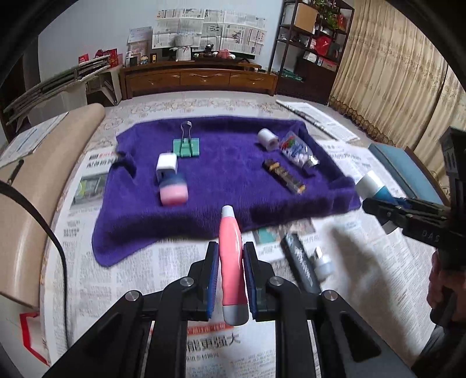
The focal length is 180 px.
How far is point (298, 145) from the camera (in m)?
0.277
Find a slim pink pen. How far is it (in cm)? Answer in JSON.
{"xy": [231, 262], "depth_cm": 11.1}
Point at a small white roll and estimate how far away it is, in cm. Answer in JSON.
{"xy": [268, 140], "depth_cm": 29.2}
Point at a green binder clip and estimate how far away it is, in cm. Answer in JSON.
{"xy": [186, 145], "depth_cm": 26.3}
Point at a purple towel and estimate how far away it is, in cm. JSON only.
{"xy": [227, 180], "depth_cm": 24.4}
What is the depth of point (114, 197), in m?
0.166
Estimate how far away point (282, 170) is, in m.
0.261
